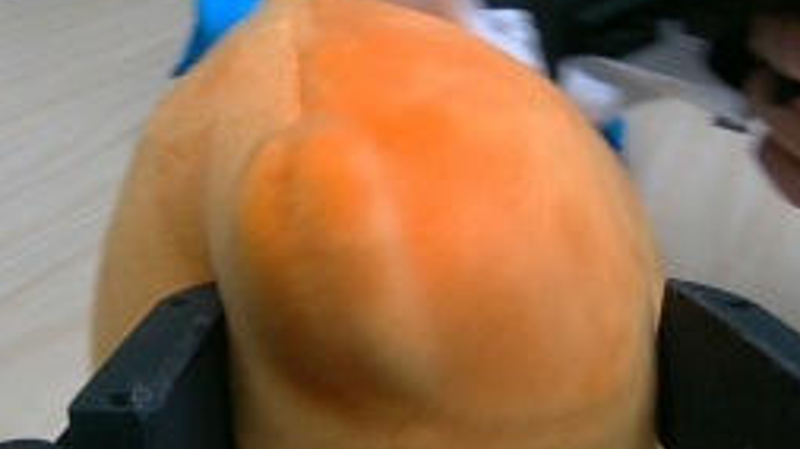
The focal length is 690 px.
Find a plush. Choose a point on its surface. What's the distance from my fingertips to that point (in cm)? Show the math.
Where the fingertips would meet: at (447, 327), depth ≈ 11.4 cm
Plush: at (377, 178), depth ≈ 7.7 cm
Forward = object depth − fingertip depth = 7.7 − 11.4 = -3.7 cm
Right of the fingertips ≈ -1.1 cm
Down from the fingertips ≈ -1.9 cm
Straight-line distance = √(forward² + right² + down²) = √((-3.7)² + (-1.1)² + (-1.9)²) = 4.3 cm
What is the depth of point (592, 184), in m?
0.09
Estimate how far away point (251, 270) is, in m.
0.08
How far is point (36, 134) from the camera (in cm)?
33.4
